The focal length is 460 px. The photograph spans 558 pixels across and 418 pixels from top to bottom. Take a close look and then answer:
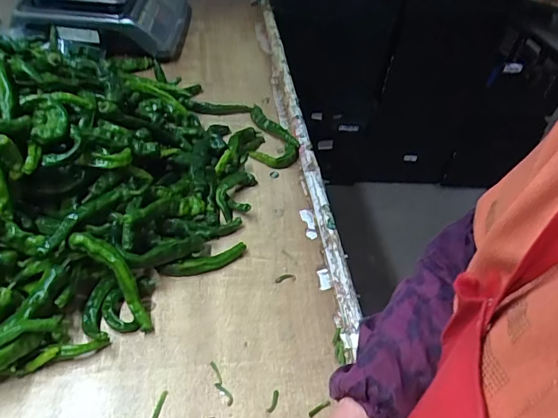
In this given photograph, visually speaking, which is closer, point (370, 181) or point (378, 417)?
point (378, 417)

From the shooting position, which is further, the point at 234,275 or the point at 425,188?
the point at 425,188

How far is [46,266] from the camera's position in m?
0.53

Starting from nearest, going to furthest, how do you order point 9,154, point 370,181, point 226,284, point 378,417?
point 378,417, point 9,154, point 226,284, point 370,181

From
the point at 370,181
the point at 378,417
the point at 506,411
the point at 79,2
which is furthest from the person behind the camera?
the point at 370,181

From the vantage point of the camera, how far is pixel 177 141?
780 mm

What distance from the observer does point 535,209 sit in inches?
9.74

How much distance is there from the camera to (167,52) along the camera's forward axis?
1068 mm

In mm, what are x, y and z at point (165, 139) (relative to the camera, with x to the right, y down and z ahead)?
(-189, -115, 759)

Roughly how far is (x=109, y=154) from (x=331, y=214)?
335mm

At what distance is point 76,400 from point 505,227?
46.5cm

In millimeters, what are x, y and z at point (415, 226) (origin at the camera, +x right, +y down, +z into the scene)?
(568, 74, 1899)

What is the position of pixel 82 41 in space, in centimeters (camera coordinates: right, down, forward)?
(-47.0, -40.1, 109.1)

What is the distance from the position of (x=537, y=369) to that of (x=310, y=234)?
0.50 m

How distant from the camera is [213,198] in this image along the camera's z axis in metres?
0.71

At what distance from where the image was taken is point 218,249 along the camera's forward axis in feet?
2.19

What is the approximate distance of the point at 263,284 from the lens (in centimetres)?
62.7

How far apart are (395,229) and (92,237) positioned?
1.51 meters

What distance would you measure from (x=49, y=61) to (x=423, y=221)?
1642 millimetres

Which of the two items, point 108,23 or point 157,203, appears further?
point 108,23

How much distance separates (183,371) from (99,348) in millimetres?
103

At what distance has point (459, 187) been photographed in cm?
207.1

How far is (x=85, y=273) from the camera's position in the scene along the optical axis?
0.58 m
